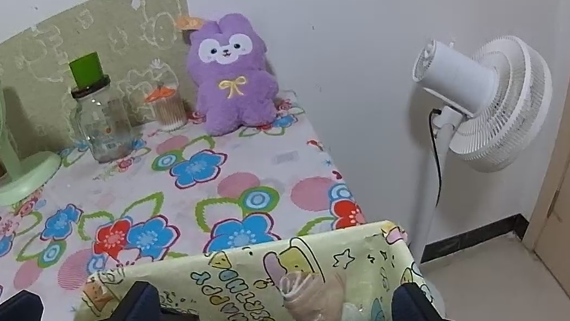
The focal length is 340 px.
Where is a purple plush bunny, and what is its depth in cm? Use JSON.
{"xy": [227, 54], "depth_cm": 51.2}
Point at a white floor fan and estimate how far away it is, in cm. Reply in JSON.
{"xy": [497, 94], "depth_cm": 49.8}
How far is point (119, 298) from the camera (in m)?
0.194
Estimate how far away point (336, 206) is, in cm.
35.7
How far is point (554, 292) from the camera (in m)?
0.878
